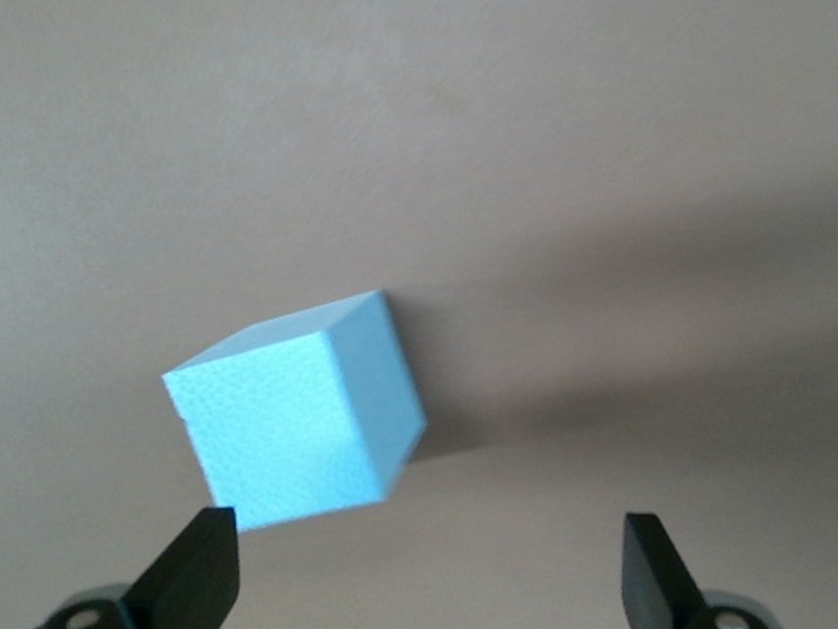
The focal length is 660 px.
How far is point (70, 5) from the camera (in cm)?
26.2
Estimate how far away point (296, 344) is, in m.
0.212
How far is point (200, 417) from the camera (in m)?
0.223
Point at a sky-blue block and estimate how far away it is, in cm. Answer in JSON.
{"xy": [298, 409], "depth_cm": 21.6}
